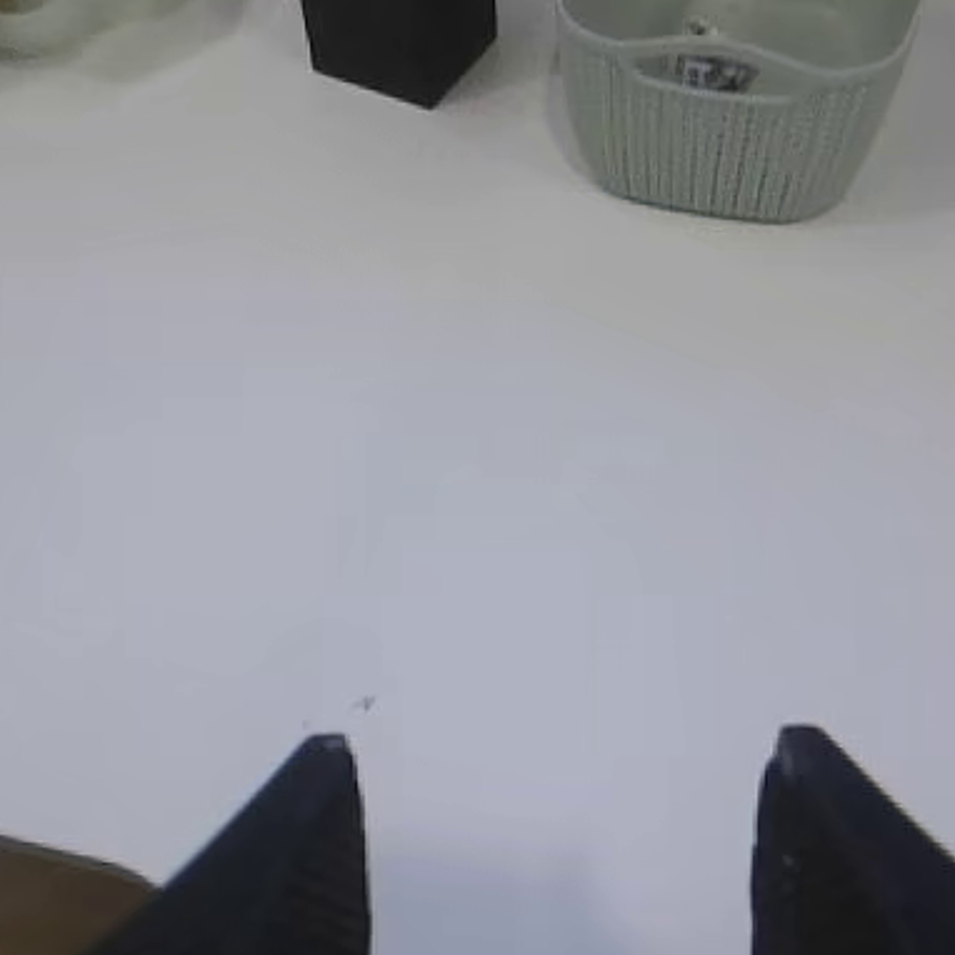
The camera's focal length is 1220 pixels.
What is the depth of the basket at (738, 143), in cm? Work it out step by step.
Real size ~ 13.6 cm
Edge pixels: (566, 88), (893, 88)
Size in the image = 893 - 566 = 327 px
Distance = focal length * real size / size in the image = 1220 * 13.6 / 327 = 50.7 cm
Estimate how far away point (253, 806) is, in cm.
10.1
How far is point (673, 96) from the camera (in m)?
0.503
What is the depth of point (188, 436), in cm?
49.1
